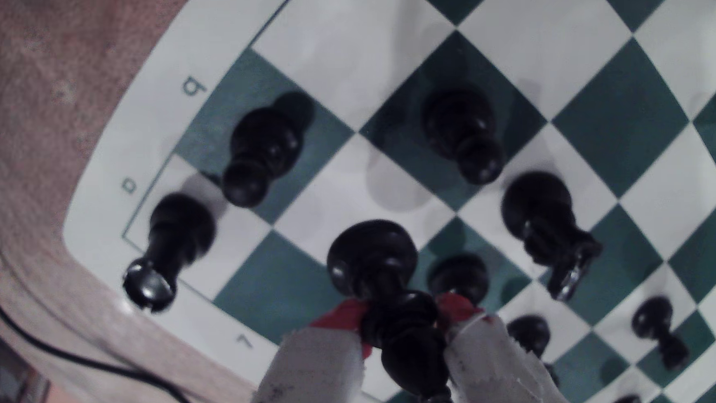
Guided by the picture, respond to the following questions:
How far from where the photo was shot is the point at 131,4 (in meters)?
0.11

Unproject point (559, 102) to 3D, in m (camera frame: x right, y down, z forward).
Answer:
(0.053, -0.027, 0.126)

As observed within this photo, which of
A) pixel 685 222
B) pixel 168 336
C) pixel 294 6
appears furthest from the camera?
pixel 168 336

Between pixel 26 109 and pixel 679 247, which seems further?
pixel 679 247

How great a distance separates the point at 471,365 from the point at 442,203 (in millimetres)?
61

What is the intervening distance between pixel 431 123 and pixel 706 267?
0.408 feet

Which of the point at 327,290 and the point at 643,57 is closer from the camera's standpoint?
the point at 643,57

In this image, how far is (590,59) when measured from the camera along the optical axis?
12.0 centimetres

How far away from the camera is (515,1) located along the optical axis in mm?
114

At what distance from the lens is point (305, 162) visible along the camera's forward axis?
0.13 meters

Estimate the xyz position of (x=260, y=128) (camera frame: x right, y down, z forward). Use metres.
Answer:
(-0.024, -0.018, 0.123)

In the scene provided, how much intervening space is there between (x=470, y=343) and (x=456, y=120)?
5.4 cm

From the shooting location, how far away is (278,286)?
0.499ft

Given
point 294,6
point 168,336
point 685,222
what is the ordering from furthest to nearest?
point 168,336 > point 685,222 > point 294,6

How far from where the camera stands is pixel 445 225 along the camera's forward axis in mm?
142

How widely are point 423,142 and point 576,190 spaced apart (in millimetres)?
48

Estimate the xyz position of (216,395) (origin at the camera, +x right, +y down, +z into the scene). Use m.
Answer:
(-0.056, 0.075, 0.178)

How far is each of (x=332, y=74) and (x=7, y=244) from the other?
144mm

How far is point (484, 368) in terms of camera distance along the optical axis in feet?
0.28

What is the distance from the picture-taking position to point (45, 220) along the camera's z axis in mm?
145

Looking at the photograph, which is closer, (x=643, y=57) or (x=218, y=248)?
(x=643, y=57)

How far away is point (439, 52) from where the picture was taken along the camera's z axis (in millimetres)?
121

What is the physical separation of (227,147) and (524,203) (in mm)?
81
